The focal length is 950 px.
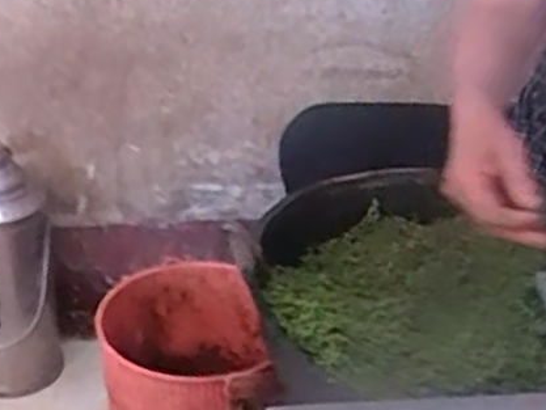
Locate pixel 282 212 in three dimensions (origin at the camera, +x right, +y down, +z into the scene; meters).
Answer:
(0.012, 0.010, 1.289)

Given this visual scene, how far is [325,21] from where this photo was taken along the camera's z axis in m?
1.491

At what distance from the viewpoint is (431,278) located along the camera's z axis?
1.107m

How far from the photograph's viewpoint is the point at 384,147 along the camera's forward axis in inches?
50.82

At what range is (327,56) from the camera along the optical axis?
1515 millimetres

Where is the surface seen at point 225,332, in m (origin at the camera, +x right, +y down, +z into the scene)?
(-0.069, 0.184, 1.377)

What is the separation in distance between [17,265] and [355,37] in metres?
0.643

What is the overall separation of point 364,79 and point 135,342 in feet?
1.858

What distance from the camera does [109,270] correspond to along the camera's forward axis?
1.619m

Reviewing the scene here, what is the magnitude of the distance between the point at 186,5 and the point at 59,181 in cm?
34.6

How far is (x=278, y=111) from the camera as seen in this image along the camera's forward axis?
1546 mm

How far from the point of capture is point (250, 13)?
4.814 ft

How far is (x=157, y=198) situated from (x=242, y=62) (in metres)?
0.282

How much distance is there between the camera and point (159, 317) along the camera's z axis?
139.2 centimetres

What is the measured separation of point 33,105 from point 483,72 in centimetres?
69.7

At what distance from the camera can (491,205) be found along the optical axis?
0.874 m

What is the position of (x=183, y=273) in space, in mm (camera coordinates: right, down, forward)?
(-130, 99, 1376)
